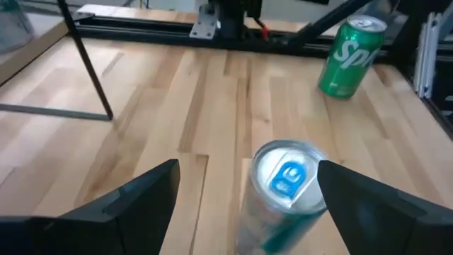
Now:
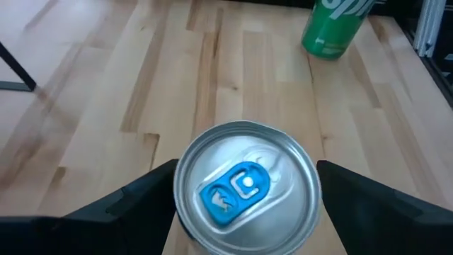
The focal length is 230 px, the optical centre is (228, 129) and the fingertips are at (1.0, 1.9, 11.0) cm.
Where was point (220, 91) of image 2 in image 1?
[254, 123]
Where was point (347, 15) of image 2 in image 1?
[355, 66]
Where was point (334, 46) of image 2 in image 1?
[346, 89]
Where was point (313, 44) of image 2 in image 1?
[328, 87]
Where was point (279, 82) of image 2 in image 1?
[301, 117]
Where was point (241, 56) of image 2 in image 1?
[269, 96]
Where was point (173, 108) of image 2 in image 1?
[218, 135]
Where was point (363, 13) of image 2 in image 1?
[367, 63]
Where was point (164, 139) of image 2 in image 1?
[212, 159]
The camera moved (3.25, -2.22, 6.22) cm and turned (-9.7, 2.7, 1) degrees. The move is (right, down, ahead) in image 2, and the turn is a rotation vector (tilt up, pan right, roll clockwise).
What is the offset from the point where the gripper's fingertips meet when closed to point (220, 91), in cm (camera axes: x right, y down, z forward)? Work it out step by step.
Same point in image 1: (254, 123)
Lens distortion: small
Corrected for the turn = (254, 123) rotated by (9.7, -2.7, -1) degrees = (243, 83)
Disparity in x = 243 - 220 = 23 px
Pixels from centre = 243 - 228 = 15 px
Depth = (focal length * move right - pixels from centre * move ahead) / disparity = (230 * 3.25 - 15 * 6.22) / 23 = (747.5 - 93.3) / 23 = 654.2 / 23 = 28.4 cm
Right of the camera = (x - centre x) * depth / focal length = (220 - 228) * 28.4 / 230 = -1.0 cm
Down from the camera = (y - centre y) * depth / focal length = (91 - 129) * 28.4 / 230 = -4.7 cm
Offset = (right, down, depth) - fingertips = (-1.0, -4.7, 28.4) - (1.0, 1.9, 11.0) = (-2.0, -6.6, 17.4) cm
Would the fingertips close on that exact spot? no
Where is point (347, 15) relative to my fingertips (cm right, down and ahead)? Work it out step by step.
Same point in image 1: (355, 66)
Lens distortion: small
Corrected for the turn = (355, 66) rotated by (9.7, -2.7, -1) degrees = (347, 22)
Disparity in y = 22 - 15 = 7 px, too small to triangulate
Estimated depth ~ 26.7 cm
Right of the camera ~ 14.0 cm
Down from the camera ~ -13.4 cm
Offset = (right, down, depth) - fingertips = (14.0, -13.4, 26.7) - (1.0, 1.9, 11.0) = (13.0, -15.3, 15.7) cm
Would the fingertips close on that exact spot? no
